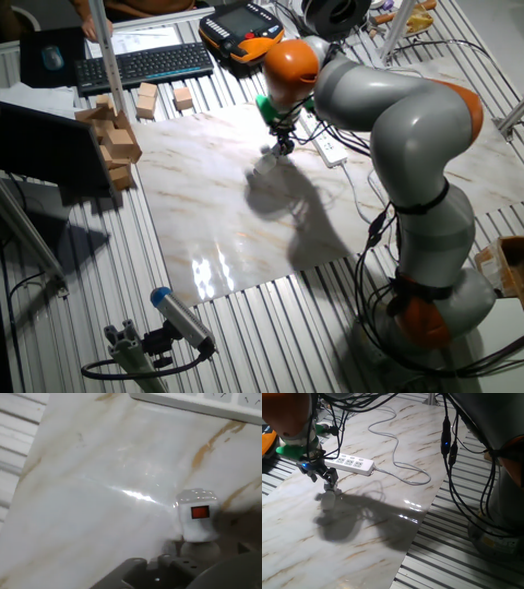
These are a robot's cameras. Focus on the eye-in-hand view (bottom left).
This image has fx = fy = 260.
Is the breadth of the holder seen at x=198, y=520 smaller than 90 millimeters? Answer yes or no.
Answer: Yes.
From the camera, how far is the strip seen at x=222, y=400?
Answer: Around 314 millimeters.
